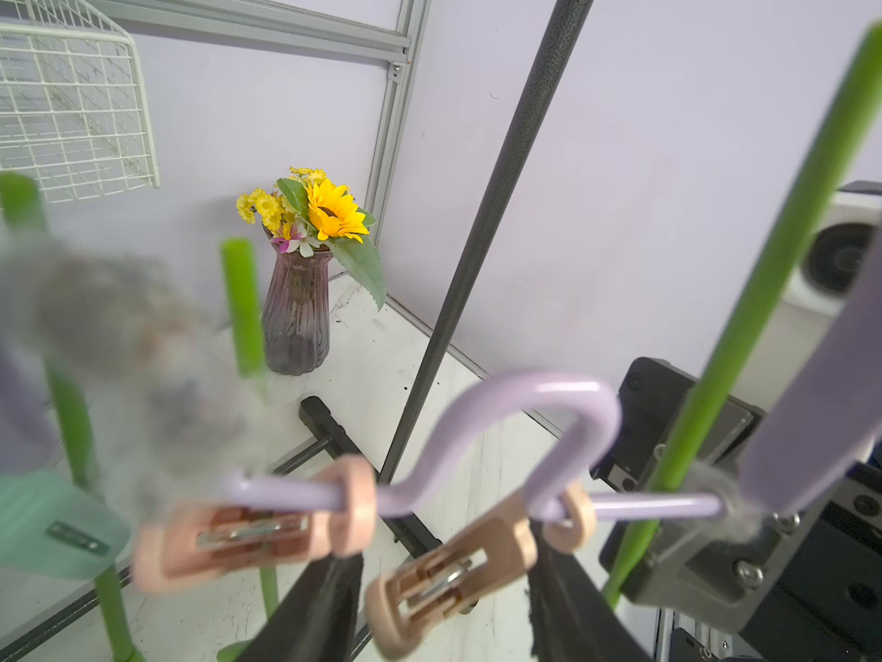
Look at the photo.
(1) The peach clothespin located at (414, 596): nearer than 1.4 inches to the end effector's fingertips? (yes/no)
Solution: Yes
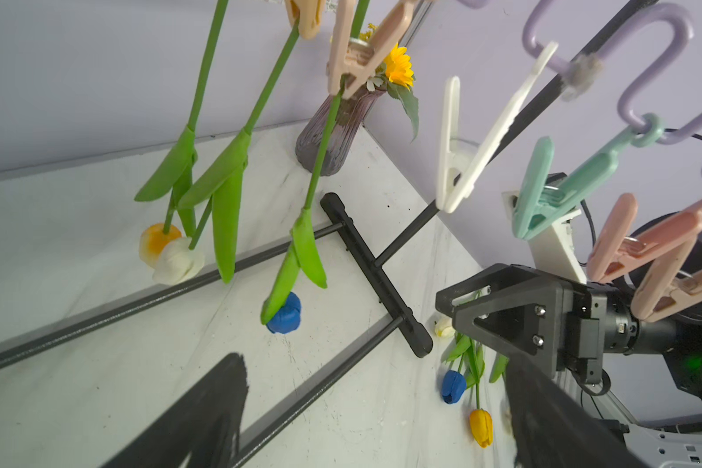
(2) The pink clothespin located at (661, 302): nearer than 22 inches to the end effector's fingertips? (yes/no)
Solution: Yes
